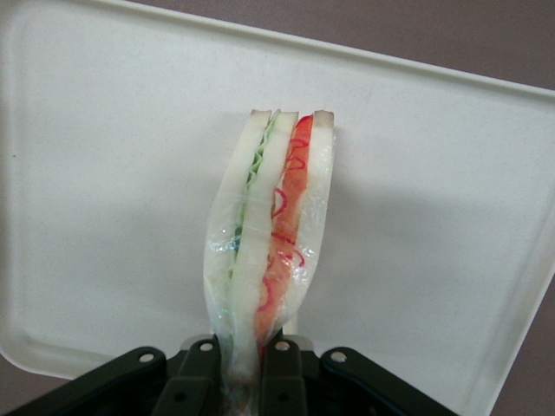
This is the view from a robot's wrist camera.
Query: Need depth of the spot at 270,403 from the camera.
(1) 5.0 centimeters (2) 8.3 centimeters (3) 13.9 centimeters (4) 23.1 centimeters
Result: (2)
Query: Work out how far the spot at 448,152 is from the spot at 431,153.
(1) 2.2 centimeters (2) 1.1 centimeters
Result: (2)
Query: In terms of depth, which comes first from the camera: the spot at 448,152 or the spot at 377,370?
(1) the spot at 377,370 (2) the spot at 448,152
Result: (1)
Query: In terms of distance from the camera, by what margin does the spot at 434,361 exceed the spot at 431,153?
(1) 3.9 centimeters (2) 7.7 centimeters
Result: (1)
